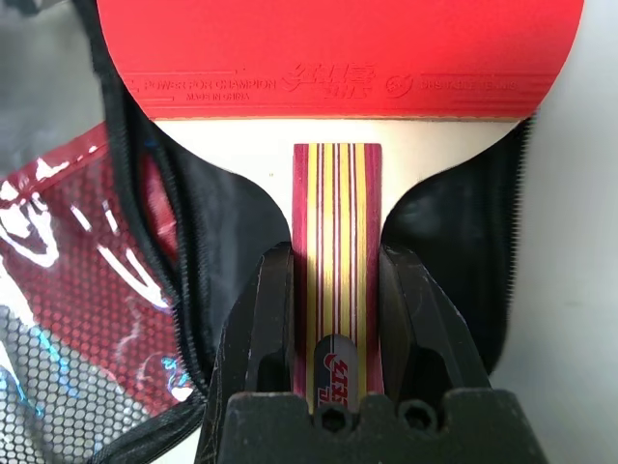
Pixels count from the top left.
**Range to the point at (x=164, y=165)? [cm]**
Around 15.0 centimeters.

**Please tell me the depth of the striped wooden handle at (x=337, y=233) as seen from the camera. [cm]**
It's about 10.9 centimeters away.

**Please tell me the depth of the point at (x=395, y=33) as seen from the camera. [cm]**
10.8 centimeters from the camera.

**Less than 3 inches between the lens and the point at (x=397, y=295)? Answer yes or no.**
no

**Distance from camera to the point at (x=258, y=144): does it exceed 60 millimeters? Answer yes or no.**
yes

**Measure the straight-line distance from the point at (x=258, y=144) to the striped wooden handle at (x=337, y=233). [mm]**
They're about 36 millimeters apart.

